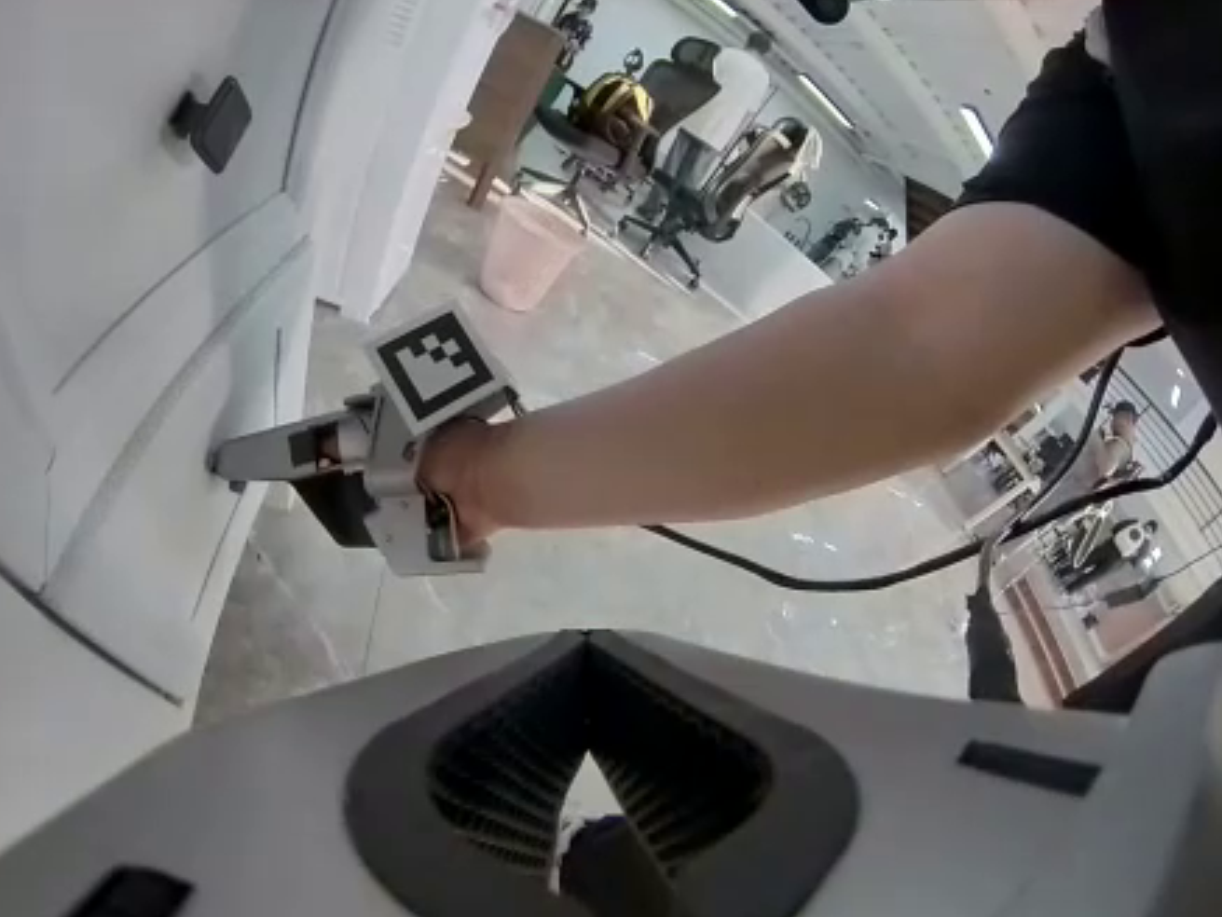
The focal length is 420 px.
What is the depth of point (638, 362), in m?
1.469
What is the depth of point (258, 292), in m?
0.226
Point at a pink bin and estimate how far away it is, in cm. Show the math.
Position in the image: (535, 239)
Edges: (492, 233), (558, 276)
Size in pixels = sqrt((558 - 492)**2 + (276 - 233)**2) = 79 px
Actual size ~ 22.5 cm
Depth = focal length * actual size / size in pixels = 420 * 22.5 / 79 = 119.6 cm
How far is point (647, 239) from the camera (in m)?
2.790
